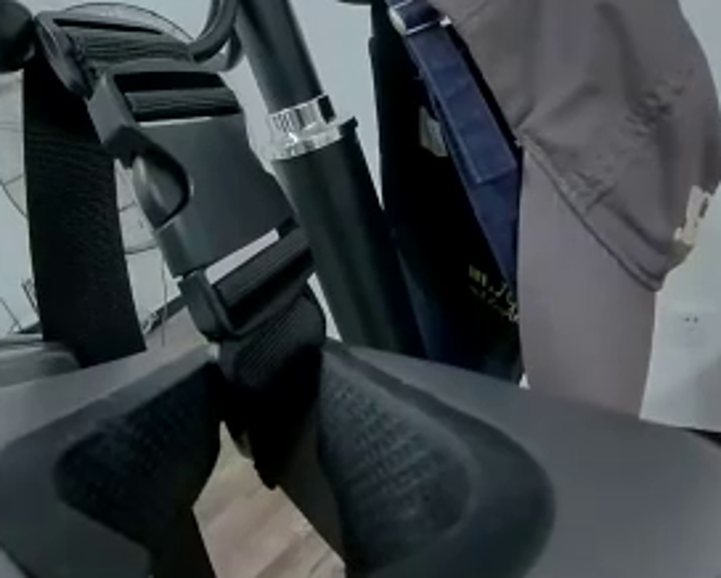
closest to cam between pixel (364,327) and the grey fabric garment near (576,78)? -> the grey fabric garment near (576,78)
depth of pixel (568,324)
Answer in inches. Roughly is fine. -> about 8 in
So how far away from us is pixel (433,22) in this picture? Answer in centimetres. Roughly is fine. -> about 16 cm
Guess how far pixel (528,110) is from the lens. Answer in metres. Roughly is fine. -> about 0.16 m
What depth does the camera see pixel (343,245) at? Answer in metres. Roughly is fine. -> about 0.21 m
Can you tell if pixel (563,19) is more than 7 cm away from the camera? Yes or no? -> yes
